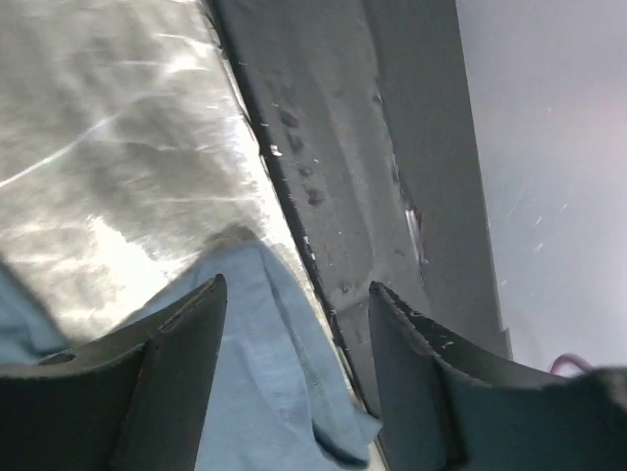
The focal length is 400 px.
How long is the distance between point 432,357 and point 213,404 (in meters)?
0.195

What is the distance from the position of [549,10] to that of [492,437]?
0.259 m

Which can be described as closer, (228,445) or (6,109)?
(6,109)

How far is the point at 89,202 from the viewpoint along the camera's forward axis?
0.177 m

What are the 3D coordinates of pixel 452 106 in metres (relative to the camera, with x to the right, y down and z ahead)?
(0.077, -0.072, 0.223)

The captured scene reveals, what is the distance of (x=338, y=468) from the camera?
29.8 centimetres

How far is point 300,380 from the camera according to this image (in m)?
0.256

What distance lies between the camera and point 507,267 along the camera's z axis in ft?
0.939

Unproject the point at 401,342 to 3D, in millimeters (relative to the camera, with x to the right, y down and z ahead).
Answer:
(20, 25, 93)

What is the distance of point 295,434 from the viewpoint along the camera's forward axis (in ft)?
0.888

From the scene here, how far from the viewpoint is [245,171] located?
198mm

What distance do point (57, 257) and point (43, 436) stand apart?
0.486 feet

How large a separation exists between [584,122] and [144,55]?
10.67 inches

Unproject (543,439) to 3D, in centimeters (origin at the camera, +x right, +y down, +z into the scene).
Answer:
(2.4, 2.2, 4.2)

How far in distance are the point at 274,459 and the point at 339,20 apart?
0.270 meters

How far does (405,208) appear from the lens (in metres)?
0.237

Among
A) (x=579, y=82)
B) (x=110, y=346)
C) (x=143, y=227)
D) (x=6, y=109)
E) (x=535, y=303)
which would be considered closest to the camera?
(x=110, y=346)

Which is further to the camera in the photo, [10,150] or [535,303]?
[535,303]

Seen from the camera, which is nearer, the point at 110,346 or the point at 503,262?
the point at 110,346

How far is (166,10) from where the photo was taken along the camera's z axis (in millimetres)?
164

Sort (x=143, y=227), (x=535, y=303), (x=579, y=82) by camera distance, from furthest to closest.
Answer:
1. (x=535, y=303)
2. (x=579, y=82)
3. (x=143, y=227)

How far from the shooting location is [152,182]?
18.4cm

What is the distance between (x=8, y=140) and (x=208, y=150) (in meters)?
0.078
